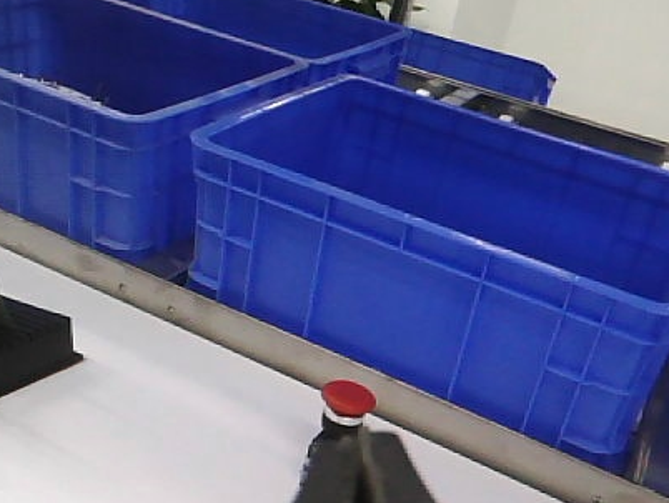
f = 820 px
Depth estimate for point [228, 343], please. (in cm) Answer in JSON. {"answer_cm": 75.3}
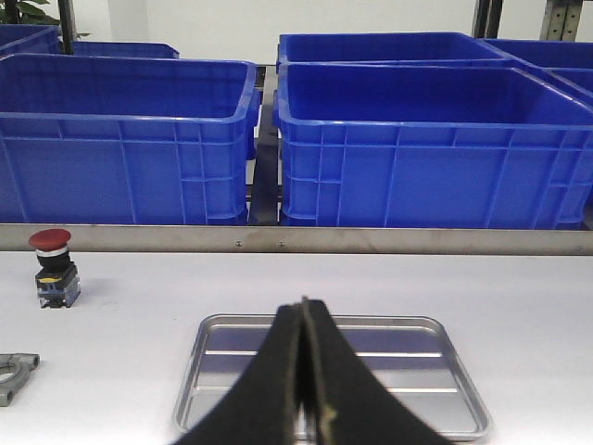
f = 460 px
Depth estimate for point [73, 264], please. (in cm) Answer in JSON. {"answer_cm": 49.0}
